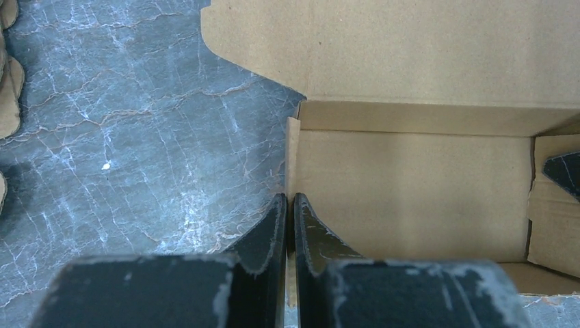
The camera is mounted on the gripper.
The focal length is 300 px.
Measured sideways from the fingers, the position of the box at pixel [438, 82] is 7.0 centimeters right.
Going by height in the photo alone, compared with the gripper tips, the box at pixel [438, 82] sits higher.
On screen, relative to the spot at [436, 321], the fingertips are higher.
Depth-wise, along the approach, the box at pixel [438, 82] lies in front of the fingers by 3.8 centimeters.
